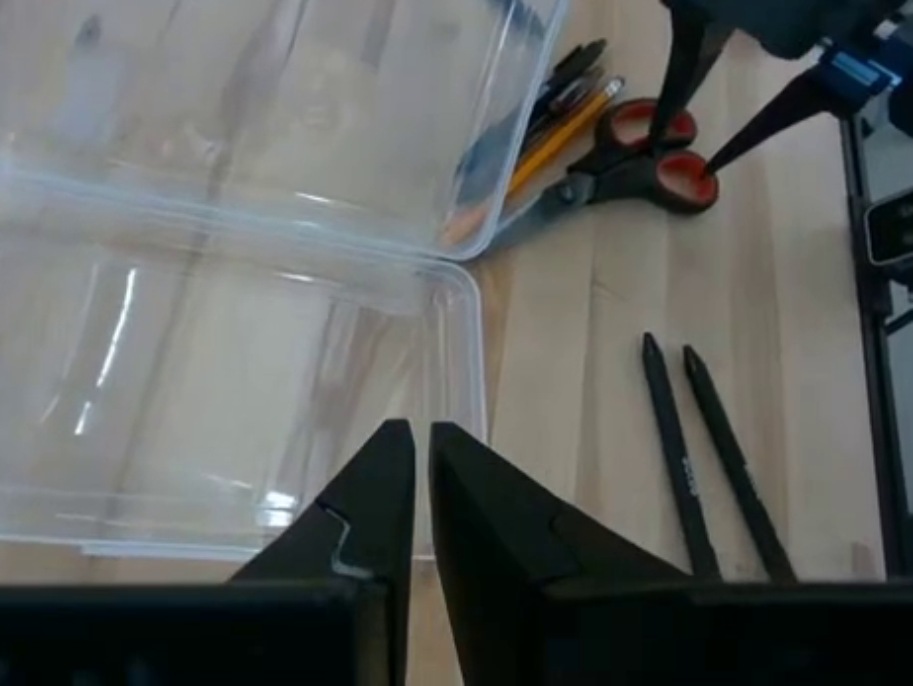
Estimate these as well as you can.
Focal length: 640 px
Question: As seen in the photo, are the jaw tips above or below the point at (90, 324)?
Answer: In the photo, the jaw tips are below the point at (90, 324).

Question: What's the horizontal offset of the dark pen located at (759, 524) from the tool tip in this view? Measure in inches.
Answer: 7 in right.

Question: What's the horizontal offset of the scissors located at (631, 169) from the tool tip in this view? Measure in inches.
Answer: 5 in right.

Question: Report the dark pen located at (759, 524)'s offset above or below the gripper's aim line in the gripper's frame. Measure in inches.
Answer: The gripper should go 5 in down.

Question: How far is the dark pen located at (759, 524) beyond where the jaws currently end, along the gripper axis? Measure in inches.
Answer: 6 in more.

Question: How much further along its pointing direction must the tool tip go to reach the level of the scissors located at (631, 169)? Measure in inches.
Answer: Looks like 10 in.

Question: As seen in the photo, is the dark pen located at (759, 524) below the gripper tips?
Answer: Yes.

